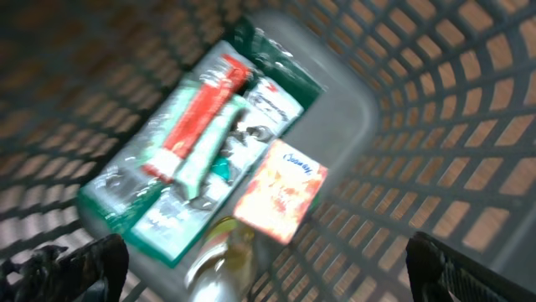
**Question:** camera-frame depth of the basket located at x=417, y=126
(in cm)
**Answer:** Relative to the camera, the basket located at x=417, y=126 sits at a depth of 27.2 cm.

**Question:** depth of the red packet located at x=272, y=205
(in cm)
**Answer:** Relative to the camera, the red packet located at x=272, y=205 sits at a depth of 22.6 cm.

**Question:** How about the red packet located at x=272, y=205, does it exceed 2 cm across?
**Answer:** Yep

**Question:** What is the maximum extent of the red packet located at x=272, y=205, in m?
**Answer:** The longest measurement of the red packet located at x=272, y=205 is around 0.072 m.

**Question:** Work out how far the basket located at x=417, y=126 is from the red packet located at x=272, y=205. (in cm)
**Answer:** The basket located at x=417, y=126 and the red packet located at x=272, y=205 sit about 16.9 cm from each other.

